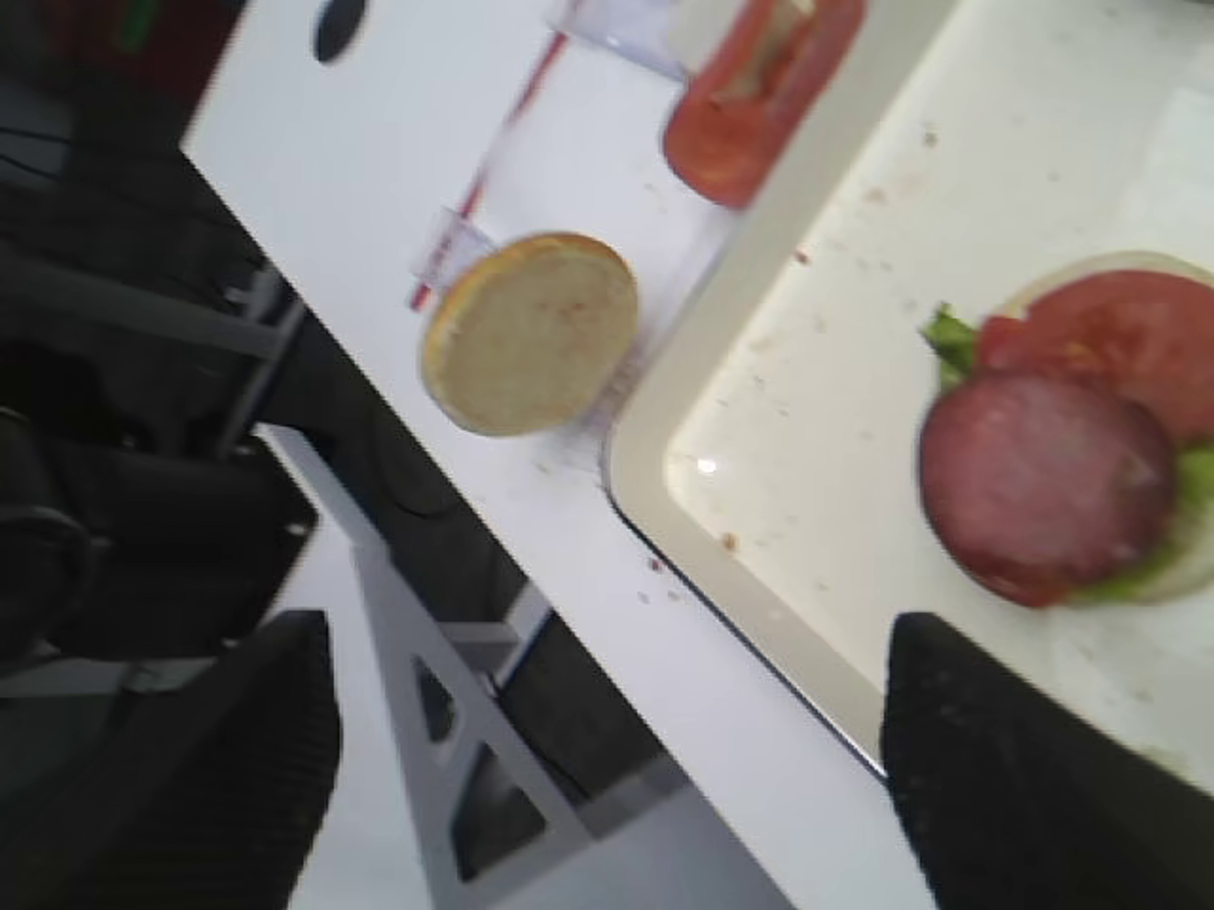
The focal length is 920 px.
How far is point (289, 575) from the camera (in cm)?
44.1
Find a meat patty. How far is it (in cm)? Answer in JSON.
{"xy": [1048, 474], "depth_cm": 21.9}
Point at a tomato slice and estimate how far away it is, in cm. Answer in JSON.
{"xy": [1131, 330], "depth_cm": 22.3}
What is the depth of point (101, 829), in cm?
7.2
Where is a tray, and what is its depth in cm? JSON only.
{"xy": [993, 143], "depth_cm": 28.3}
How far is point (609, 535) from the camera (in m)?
0.354
